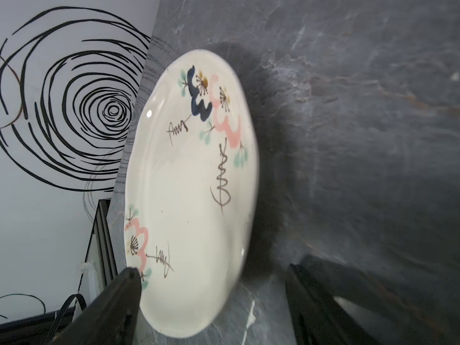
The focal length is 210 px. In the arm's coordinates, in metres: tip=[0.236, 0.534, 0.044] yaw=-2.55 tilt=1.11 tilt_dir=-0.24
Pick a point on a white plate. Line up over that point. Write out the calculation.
White plate: pixel (193, 164)
Spot straight below the gripper: (261, 268)
Offset right in the image ≈ -0.056 m
Offset up in the image ≈ 0.063 m
Image right, in the arm's axes = (cos(yaw), sin(yaw)) = (cos(-2.55), sin(-2.55)) = (-0.830, -0.558)
Image up, in the arm's axes = (-sin(yaw), cos(yaw)) = (0.558, -0.830)
Move = offset right · image right + offset up · image up = -0.056 · (-0.830, -0.558) + 0.063 · (0.558, -0.830) = (0.082, -0.021) m
New position = tip + move = (0.236, 0.534) + (0.082, -0.021) = (0.318, 0.513) m
Length of the move = √(0.082² + (-0.021)²) = 0.085 m
Already lined up (within 0.02 m)? 0.085 ≥ 0.02, so no
